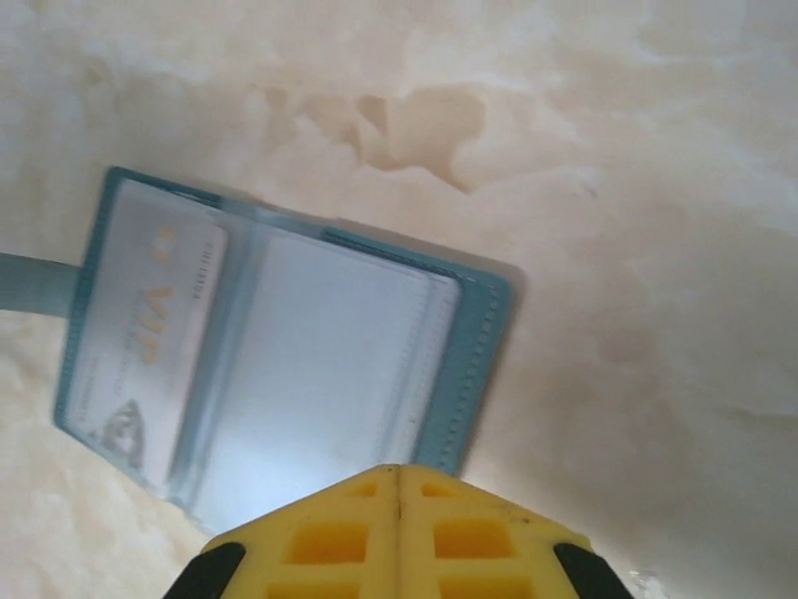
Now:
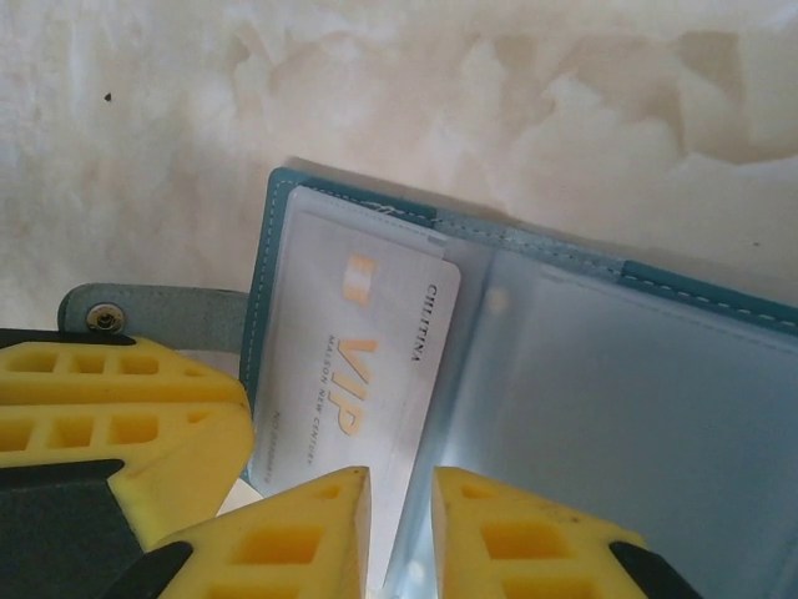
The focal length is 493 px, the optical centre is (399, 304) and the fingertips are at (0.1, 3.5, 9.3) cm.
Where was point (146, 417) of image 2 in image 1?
out of view
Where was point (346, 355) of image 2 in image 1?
[149, 301]
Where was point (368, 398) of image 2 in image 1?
[163, 332]
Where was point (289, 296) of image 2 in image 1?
[111, 261]
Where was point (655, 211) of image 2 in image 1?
[345, 197]
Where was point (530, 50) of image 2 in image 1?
[284, 98]
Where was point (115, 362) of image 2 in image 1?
out of view
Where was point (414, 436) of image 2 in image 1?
[191, 357]
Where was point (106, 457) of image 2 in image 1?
out of view
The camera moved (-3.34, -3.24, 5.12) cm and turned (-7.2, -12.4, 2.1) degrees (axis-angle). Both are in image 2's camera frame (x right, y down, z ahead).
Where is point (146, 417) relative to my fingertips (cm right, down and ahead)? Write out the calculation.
In image 1: out of view, so can't triangulate
Estimated depth: about 11.4 cm
Right of the camera = (x - centre x) * depth / focal length = (146 - 399) * 11.4 / 493 = -5.9 cm
Down from the camera = (y - centre y) * depth / focal length = (417 - 304) * 11.4 / 493 = 2.6 cm
Offset = (right, down, depth) - fingertips = (-5.9, 2.6, 11.4) - (0.1, 3.5, 9.3) = (-6.0, -0.9, 2.1) cm
Between the fingers? no
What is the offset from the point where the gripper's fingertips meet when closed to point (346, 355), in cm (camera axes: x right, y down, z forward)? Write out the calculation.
In image 1: (149, 301)
Lens distortion: small
Corrected for the turn = (149, 301) rotated by (7.2, 12.4, -2.1) degrees = (269, 248)
Shift in y = 248 - 355 = -107 px
Pixels from centre = 248 - 304 = -56 px
Depth = (focal length * move down - pixels from centre * move ahead) / shift = (493 * (-3.24) - (-56) * 5.12) / (-107) = (-1597.32 - (-286.72)) / (-107) = -1310.6 / (-107) = 12.2 cm
Right of the camera = (x - centre x) * depth / focal length = (346 - 399) * 12.2 / 493 = -1.3 cm
Down from the camera = (y - centre y) * depth / focal length = (355 - 304) * 12.2 / 493 = 1.3 cm
Offset = (right, down, depth) - fingertips = (-1.3, 1.3, 12.2) - (0.1, 3.5, 9.3) = (-1.4, -2.2, 2.9) cm
Between the fingers? no
